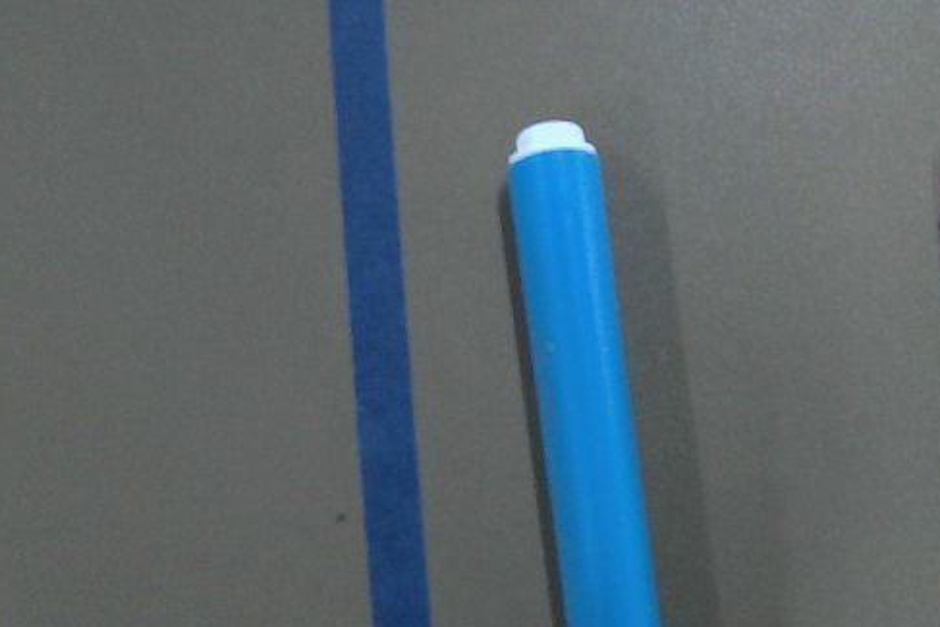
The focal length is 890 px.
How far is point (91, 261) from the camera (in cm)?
15.8
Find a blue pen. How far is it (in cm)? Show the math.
Location: (556, 170)
Opposite edges: (546, 462), (636, 450)
Apparent span = √((636 − 546)² + (462 − 450)²) = 91 px
Actual span ≈ 1.5 cm
Distance from the camera = focal length × actual span ÷ apparent span = 890 × 1.5 ÷ 91 = 14.7 cm
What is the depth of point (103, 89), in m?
0.16
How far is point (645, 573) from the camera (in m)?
0.14
